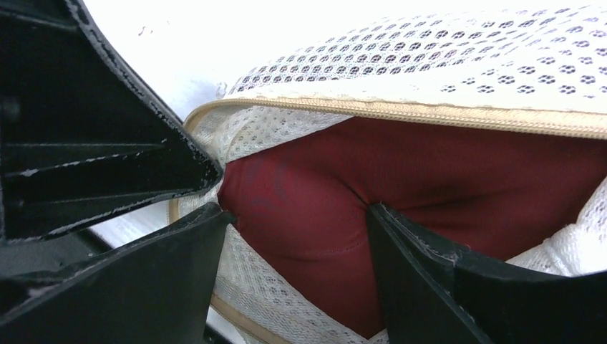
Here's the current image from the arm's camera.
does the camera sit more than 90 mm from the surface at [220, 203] Yes
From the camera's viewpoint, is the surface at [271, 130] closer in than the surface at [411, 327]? No
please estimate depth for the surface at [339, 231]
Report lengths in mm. 135 mm
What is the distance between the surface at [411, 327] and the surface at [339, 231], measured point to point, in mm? 53 mm
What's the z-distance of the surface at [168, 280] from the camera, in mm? 82 mm
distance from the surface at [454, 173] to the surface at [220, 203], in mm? 103 mm
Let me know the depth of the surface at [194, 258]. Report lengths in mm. 101 mm
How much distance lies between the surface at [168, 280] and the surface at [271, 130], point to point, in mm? 70 mm
